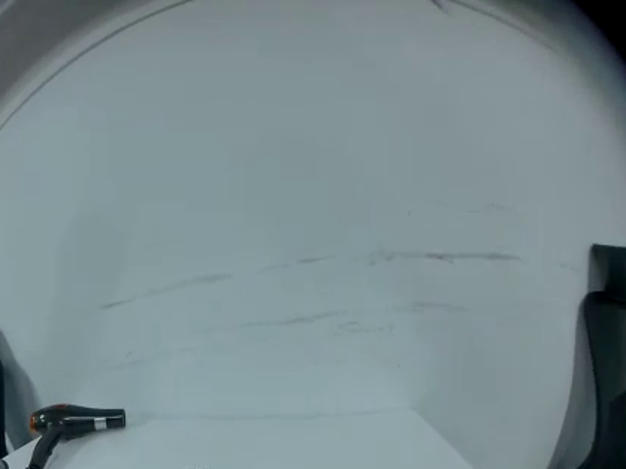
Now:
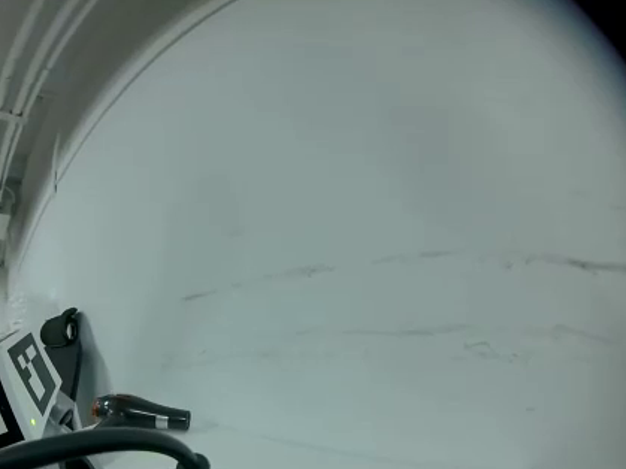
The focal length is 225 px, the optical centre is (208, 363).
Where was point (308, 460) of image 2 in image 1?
[228, 429]
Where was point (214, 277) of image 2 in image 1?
[129, 285]
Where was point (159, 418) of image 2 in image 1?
[97, 421]
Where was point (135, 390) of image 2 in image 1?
[66, 398]
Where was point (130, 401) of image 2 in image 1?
[66, 409]
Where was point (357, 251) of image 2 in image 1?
[247, 260]
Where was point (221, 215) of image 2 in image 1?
[132, 229]
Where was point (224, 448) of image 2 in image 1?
[159, 434]
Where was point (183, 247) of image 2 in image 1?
[97, 257]
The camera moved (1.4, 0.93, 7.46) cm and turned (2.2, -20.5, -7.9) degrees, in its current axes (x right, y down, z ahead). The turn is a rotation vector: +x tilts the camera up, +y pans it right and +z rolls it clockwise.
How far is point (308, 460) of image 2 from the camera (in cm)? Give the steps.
Match in image 1: (228, 429)
Lens distortion: too large to triangulate
Depth by eye ≈ 33.4 cm
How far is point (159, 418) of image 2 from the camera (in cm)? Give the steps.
Match in image 1: (97, 421)
Lens distortion: too large to triangulate
Depth by eye ≈ 49.1 cm
